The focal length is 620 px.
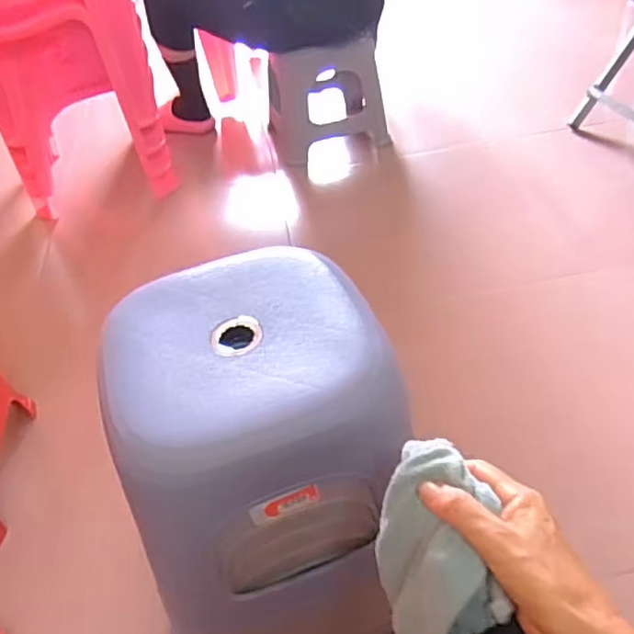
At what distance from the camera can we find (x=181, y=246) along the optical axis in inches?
73.21

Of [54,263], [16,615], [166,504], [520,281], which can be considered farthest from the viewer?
[54,263]

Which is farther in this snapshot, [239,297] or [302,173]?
[302,173]

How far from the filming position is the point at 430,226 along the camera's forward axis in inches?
58.02

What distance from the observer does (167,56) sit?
177.4 cm

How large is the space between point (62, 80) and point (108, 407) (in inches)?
49.41

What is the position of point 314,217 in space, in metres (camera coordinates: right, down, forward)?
(-0.006, -0.246, 1.525)

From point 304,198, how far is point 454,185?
0.384 meters

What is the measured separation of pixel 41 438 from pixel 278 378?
2.488ft

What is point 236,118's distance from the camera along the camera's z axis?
2.008 m

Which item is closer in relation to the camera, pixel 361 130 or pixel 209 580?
pixel 209 580

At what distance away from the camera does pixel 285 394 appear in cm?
52.1

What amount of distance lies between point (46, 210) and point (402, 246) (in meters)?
0.940

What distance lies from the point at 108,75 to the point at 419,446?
128.1 centimetres

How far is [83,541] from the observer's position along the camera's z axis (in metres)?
0.952

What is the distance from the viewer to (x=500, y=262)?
1.418 m

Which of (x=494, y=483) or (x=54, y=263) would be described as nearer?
(x=494, y=483)

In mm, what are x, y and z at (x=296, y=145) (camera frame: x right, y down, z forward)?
(-56, -466, 1682)

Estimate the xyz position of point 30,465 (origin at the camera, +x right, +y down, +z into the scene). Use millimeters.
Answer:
(-500, 259, 1081)

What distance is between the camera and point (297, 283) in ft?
1.989

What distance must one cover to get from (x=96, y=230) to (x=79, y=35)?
57.0 centimetres

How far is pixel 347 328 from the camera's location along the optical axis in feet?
1.813

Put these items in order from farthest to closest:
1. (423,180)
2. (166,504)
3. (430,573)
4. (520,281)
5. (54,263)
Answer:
1. (54,263)
2. (423,180)
3. (520,281)
4. (166,504)
5. (430,573)
